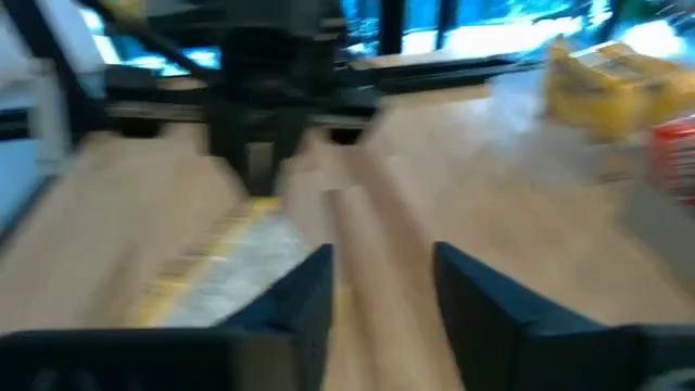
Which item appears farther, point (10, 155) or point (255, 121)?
point (10, 155)

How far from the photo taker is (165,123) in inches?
9.82

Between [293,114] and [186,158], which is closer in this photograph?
[293,114]

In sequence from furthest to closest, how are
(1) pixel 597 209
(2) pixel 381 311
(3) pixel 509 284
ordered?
(1) pixel 597 209, (2) pixel 381 311, (3) pixel 509 284

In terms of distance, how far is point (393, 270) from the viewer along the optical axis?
0.311 m

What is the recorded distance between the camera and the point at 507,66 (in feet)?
2.047

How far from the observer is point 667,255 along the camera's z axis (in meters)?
0.298

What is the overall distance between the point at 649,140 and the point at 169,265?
433 mm

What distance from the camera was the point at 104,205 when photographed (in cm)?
38.9

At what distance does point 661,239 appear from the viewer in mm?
300

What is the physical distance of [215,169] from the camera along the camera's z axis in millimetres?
435

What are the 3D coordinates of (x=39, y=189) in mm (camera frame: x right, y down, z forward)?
(-372, -9, 413)

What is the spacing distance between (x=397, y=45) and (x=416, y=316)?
1.485 meters

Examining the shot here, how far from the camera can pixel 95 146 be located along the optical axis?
1.599 ft

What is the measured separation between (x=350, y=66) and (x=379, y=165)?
261mm

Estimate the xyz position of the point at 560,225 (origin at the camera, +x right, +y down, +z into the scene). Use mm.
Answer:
(206, 28, 348)

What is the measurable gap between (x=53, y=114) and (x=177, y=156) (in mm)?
162

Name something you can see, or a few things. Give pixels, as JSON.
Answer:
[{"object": "packet", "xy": [217, 261]}]
